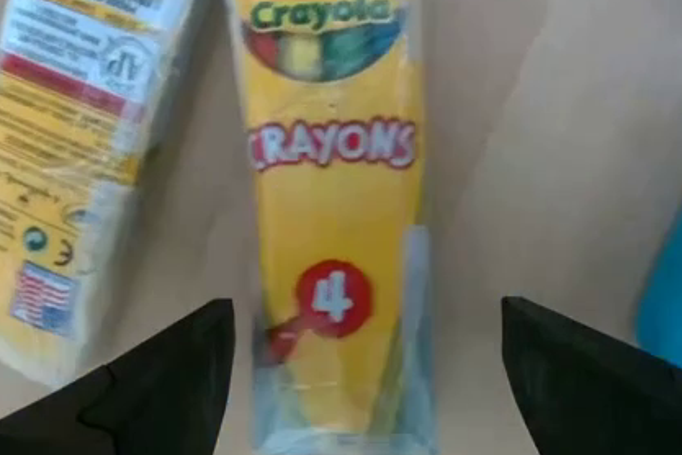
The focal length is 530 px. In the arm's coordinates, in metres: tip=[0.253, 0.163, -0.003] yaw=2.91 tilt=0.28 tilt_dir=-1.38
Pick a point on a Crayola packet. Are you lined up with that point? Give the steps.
Crayola packet: pixel (331, 202)
Spot straight below the gripper: (363, 315)
Error right in the image: about -0.006 m
Error up in the image: about 0.024 m
Image right, in the arm's axes = (cos(yaw), sin(yaw)) = (cos(2.91), sin(2.91)) = (-0.973, 0.230)
Image up, in the arm's axes = (-sin(yaw), cos(yaw)) = (-0.230, -0.973)
Move = error right * image right + error up * image up = -0.006 * (-0.973, 0.230) + 0.024 * (-0.230, -0.973) = (0.000, -0.025) m
Target = tip + move = (0.253, 0.163) + (0.000, -0.025) = (0.253, 0.138) m
Distance to move = sqrt(0.000^2 + (-0.025)^2) = 0.025 m
Lined up (within 0.02 m)? 0.025 >= 0.02, so no
